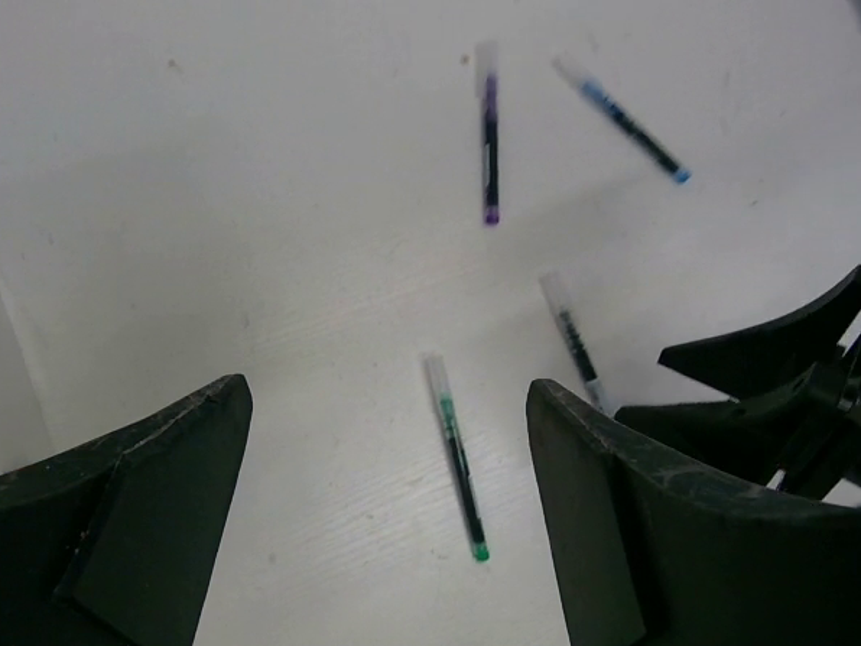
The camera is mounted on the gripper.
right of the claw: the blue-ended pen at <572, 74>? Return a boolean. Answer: True
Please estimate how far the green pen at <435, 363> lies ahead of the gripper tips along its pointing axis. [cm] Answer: 15 centimeters.
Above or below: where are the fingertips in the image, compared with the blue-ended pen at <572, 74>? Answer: Below.
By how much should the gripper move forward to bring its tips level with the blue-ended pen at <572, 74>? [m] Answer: 0.35 meters.
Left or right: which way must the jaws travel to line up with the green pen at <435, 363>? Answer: Right.
